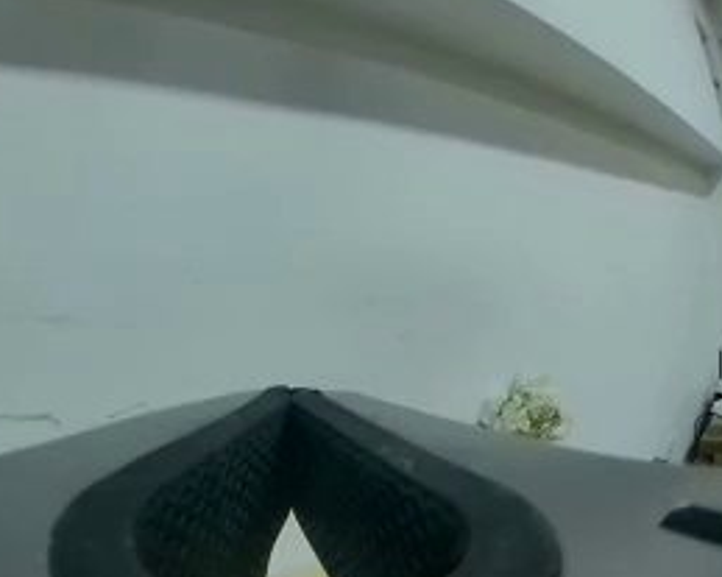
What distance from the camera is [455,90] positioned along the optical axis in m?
0.659

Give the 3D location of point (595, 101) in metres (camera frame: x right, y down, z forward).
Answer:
(0.579, -0.416, 0.912)

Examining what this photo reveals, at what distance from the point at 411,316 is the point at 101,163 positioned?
17.52 inches

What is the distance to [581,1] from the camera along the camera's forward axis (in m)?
0.632

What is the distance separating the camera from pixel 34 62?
288mm

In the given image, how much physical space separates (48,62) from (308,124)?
0.307 metres

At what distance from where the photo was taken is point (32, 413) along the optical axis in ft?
1.073

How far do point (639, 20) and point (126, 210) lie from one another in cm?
121.7

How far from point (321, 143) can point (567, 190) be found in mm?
642

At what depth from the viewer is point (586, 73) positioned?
738 mm

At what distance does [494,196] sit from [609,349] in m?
0.608

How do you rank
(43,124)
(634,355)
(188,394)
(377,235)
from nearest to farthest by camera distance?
1. (43,124)
2. (188,394)
3. (377,235)
4. (634,355)

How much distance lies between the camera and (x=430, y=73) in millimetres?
621

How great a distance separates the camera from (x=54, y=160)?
0.317 m

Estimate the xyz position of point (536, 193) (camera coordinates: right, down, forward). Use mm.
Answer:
(351, -175, 813)

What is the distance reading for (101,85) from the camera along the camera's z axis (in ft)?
1.094

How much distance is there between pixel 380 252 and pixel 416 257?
0.224 ft

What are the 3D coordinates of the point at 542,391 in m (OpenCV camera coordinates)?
(0.306, 0.179, 0.721)

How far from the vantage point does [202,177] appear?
0.413 metres

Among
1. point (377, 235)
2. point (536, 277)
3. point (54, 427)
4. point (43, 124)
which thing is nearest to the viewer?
point (43, 124)

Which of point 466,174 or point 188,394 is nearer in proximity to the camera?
point 188,394

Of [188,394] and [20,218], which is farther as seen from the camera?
[188,394]

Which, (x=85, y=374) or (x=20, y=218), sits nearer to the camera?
(x=20, y=218)
